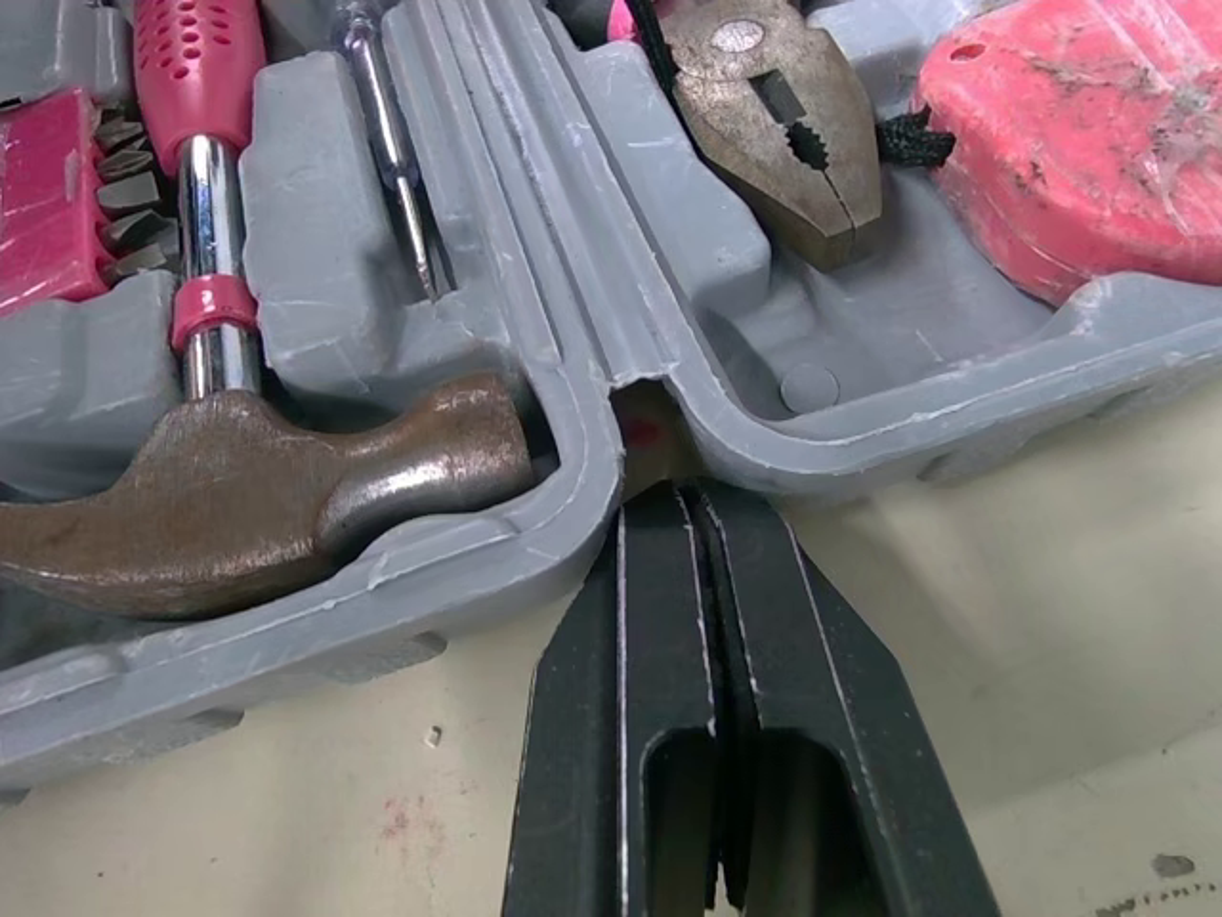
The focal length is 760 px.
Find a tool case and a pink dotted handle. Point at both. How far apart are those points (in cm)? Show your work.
Tool case: pixel (613, 268), depth ~ 10.0 cm
Pink dotted handle: pixel (201, 56), depth ~ 12.5 cm
Offset in the image plane ~ 8.1 cm
Depth offset = 12.5 - 10.0 = 2.5 cm
Total distance = sqrt(offset in the image plane**2 + depth offset**2) = sqrt(8.1**2 + 2.5**2) = 8.5 cm
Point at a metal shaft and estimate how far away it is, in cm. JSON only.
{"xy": [222, 352], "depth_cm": 10.1}
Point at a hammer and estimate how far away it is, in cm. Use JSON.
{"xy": [239, 507], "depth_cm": 8.8}
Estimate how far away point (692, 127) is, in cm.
11.2
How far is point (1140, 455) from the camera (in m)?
0.100
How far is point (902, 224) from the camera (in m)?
0.109
